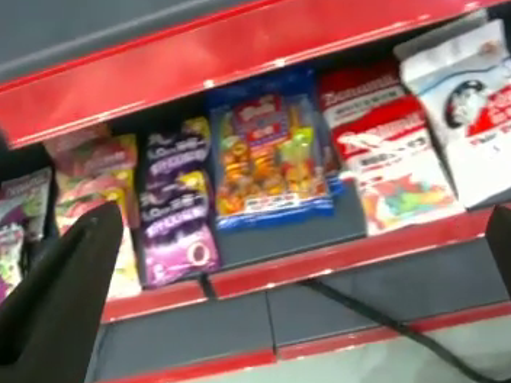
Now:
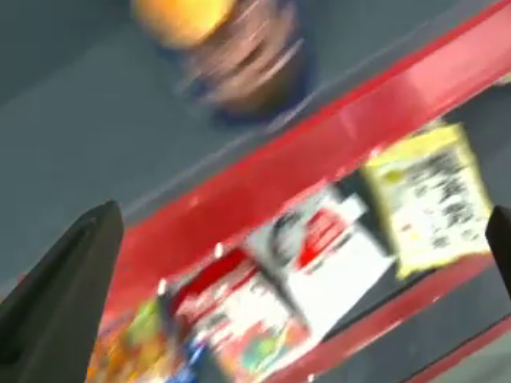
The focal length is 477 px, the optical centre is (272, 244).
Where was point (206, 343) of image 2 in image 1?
[353, 180]
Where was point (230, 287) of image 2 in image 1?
[390, 135]
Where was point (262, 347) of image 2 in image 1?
[406, 198]
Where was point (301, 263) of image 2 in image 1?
[471, 131]
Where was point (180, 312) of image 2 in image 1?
[337, 144]
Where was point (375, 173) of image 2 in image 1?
out of view
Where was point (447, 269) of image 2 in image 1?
out of view
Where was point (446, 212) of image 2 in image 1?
out of view
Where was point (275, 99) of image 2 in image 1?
out of view
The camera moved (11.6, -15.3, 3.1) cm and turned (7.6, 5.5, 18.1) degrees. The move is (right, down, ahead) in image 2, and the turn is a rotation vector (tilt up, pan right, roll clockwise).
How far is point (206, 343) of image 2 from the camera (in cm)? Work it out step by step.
In image 1: (353, 180)
Lens distortion: small
Without the rotation = (353, 180) rotated by (-7.6, -5.5, -18.1) degrees = (293, 229)
Shift in y = 229 - 343 = -114 px
Pixels from centre = 229 - 244 = -15 px
Depth = (focal length * move down - pixels from centre * move ahead) / shift = (477 * (-15.3) - (-15) * 3.1) / (-114) = (-7298.1 - (-46.5)) / (-114) = -7251.6 / (-114) = 63.6 cm
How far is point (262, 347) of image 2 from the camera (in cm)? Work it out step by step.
In image 1: (406, 198)
Lens distortion: small
Without the rotation = (406, 198) rotated by (-7.6, -5.5, -18.1) degrees = (347, 230)
Shift in y = 230 - 347 = -117 px
Pixels from centre = 230 - 244 = -14 px
Depth = (focal length * move down - pixels from centre * move ahead) / shift = (477 * (-15.3) - (-14) * 3.1) / (-117) = (-7298.1 - (-43.4)) / (-117) = -7254.7 / (-117) = 62.0 cm
